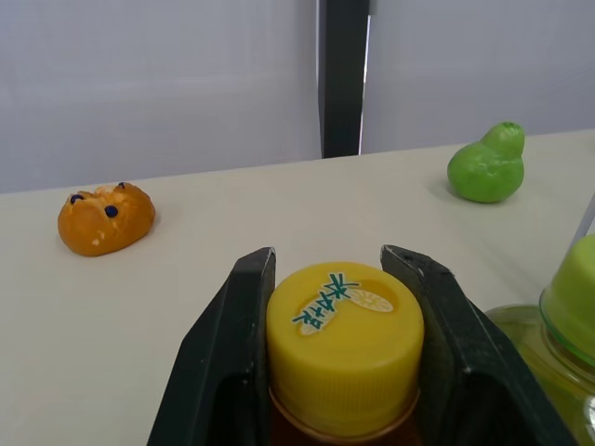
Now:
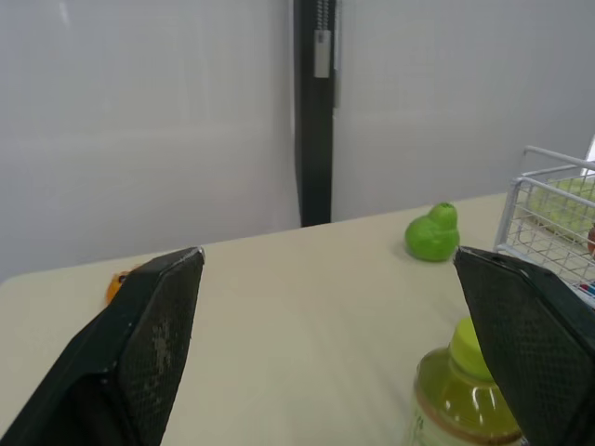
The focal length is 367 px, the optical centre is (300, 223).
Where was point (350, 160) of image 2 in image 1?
[387, 84]
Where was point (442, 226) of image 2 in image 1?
[502, 154]
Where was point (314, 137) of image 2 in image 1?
[343, 51]
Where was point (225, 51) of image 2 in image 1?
out of view
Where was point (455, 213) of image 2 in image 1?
[521, 136]
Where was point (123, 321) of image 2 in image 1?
on the gripper
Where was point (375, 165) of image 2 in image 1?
[416, 93]
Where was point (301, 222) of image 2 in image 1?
[323, 159]
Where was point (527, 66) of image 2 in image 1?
out of view
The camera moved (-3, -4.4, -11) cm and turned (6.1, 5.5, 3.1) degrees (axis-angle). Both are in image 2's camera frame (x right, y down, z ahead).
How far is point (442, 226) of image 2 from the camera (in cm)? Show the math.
In image 1: (502, 154)
Lens distortion: small
With the camera's turn undone = (502, 154) rotated by (-6.1, -5.5, -3.1) degrees = (453, 187)
Parallax in y = 187 - 226 = -39 px
Pixels from centre = 187 - 223 = -36 px
Depth = (focal length * move down - pixels from centre * move ahead) / parallax = (367 * (-4.4) - (-36) * (-11)) / (-39) = (-1614.8 - 396) / (-39) = -2010.8 / (-39) = 51.6 cm
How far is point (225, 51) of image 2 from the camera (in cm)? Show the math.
In image 1: out of view, so can't triangulate
Estimated depth ≈ 61.2 cm
